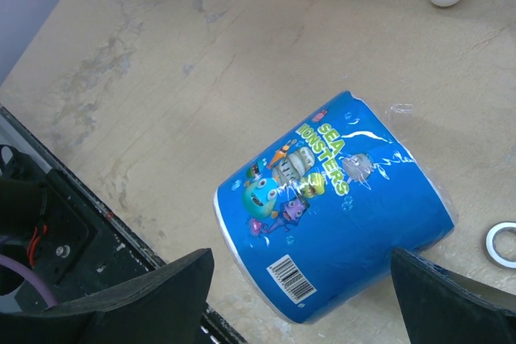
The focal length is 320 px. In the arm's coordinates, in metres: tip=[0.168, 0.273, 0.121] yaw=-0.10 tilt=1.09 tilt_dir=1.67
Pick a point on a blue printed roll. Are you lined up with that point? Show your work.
Blue printed roll: pixel (331, 199)
Where the gripper would land if it went straight down: (305, 252)
Error right in the image ≈ 0.016 m
Error up in the image ≈ 0.025 m
Image right, in the arm's axes = (cos(yaw), sin(yaw)) = (cos(-0.10), sin(-0.10)) = (0.995, -0.100)
Image up, in the arm's axes = (-sin(yaw), cos(yaw)) = (0.100, 0.995)
Move = error right · image right + error up · image up = 0.016 · (0.995, -0.100) + 0.025 · (0.100, 0.995) = (0.018, 0.023) m
New position = tip + move = (0.168, 0.273) + (0.018, 0.023) = (0.186, 0.296) m
Length of the move = √(0.018² + 0.023²) = 0.029 m
Lined up (within 0.02 m)? 0.029 ≥ 0.02, so no
